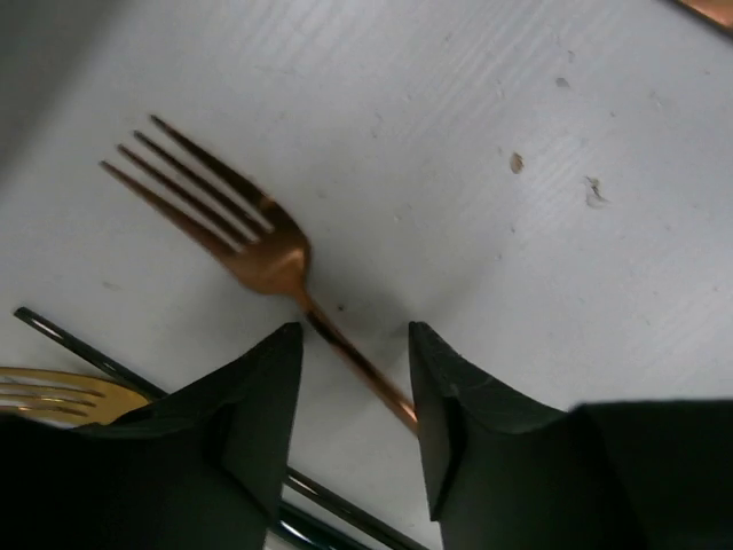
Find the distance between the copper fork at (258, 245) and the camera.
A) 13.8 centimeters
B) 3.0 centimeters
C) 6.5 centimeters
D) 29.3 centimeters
A
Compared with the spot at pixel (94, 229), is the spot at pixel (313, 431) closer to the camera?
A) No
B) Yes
A
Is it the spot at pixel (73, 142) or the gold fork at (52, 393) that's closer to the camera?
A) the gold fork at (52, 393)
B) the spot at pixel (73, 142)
B
